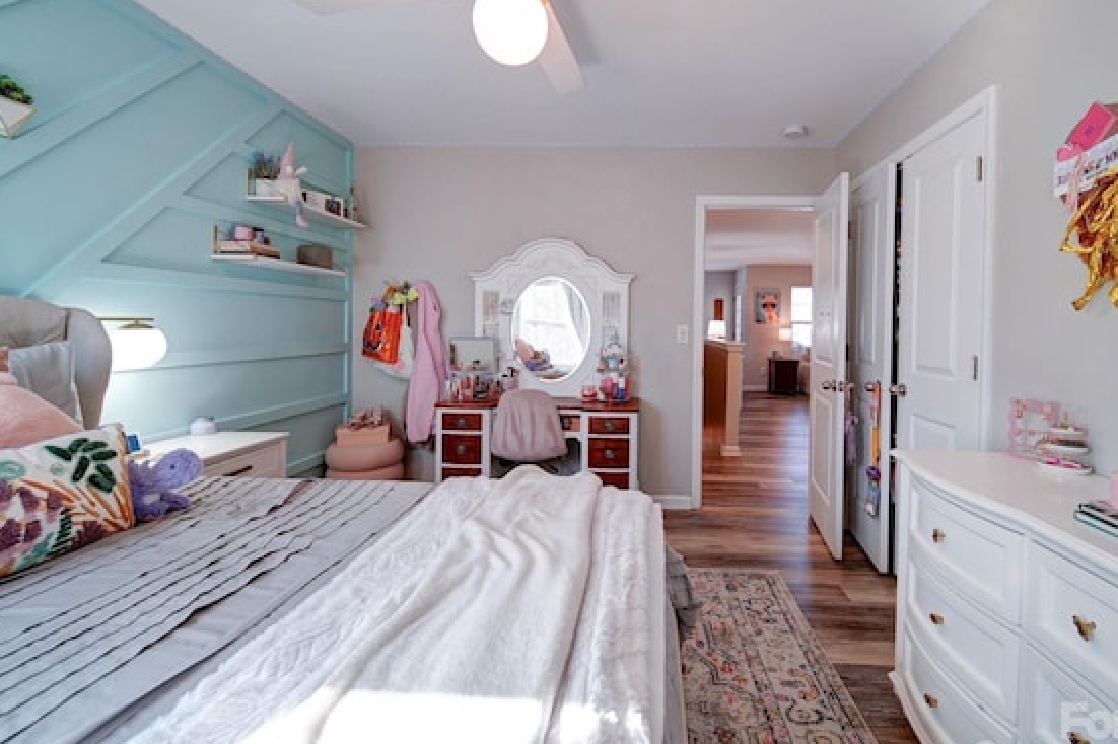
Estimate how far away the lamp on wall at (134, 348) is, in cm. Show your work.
Edges: (110, 345), (167, 345)
True size ≈ 21.9 cm
Size in pixels = 167 − 110 = 57 px
Focal length ≈ 500 px
Depth = focal length × true size / size in pixels = 500 × 21.9 / 57 = 192.1 cm
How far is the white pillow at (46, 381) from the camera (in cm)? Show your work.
Edges: (67, 341), (80, 424)
True size ≈ 25.2 cm
Size in pixels = √((80 − 67)² + (424 − 341)²) = 84 px
Depth = focal length × true size / size in pixels = 500 × 25.2 / 84 = 150.0 cm
